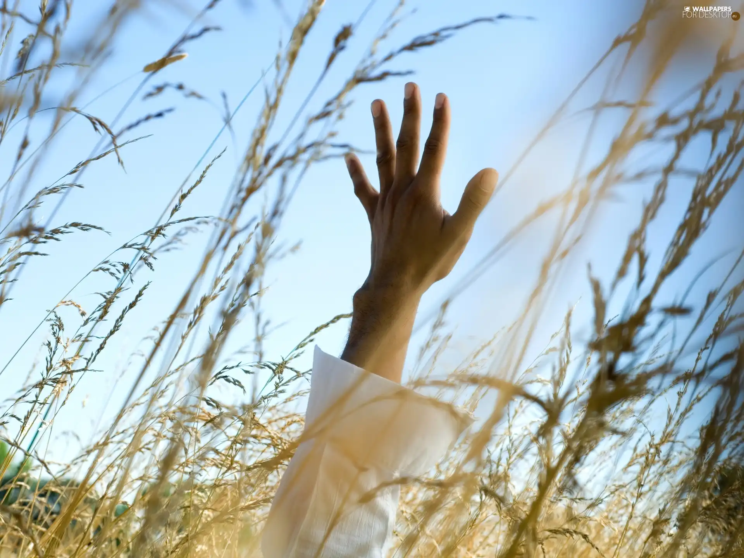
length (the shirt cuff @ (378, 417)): 0.135 metres
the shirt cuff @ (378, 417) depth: 0.806 metres
